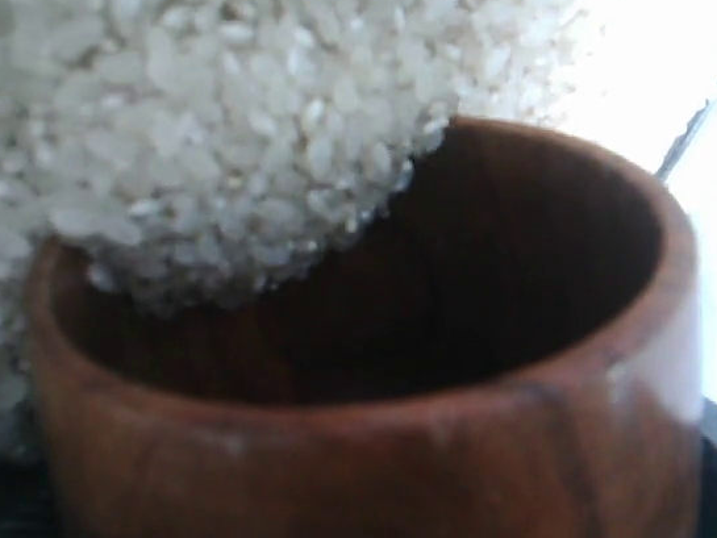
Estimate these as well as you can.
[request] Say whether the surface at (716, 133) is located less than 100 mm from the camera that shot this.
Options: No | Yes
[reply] No
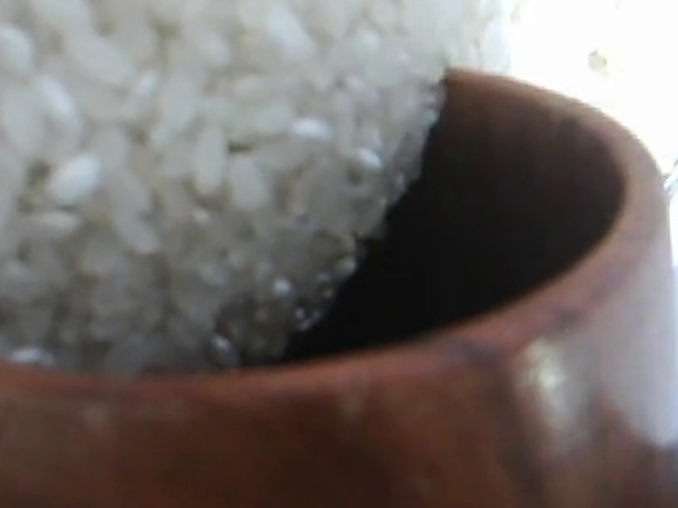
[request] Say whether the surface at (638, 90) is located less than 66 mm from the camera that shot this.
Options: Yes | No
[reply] No
